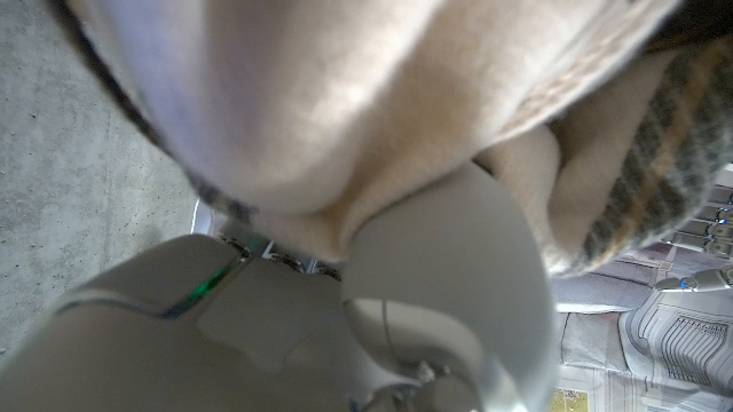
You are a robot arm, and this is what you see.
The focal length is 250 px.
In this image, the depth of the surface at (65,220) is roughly 42.9 cm.
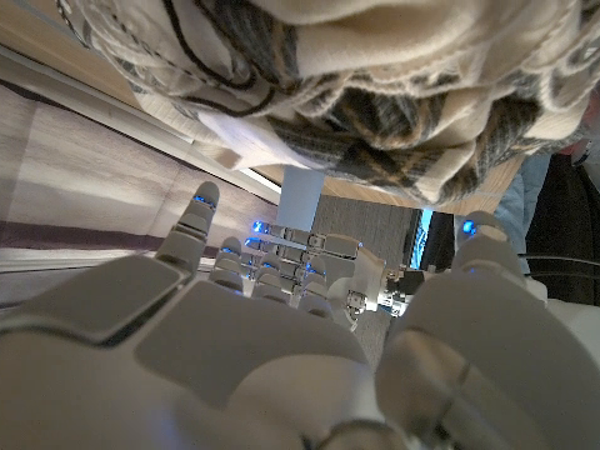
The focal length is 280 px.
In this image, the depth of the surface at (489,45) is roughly 9.2 cm.
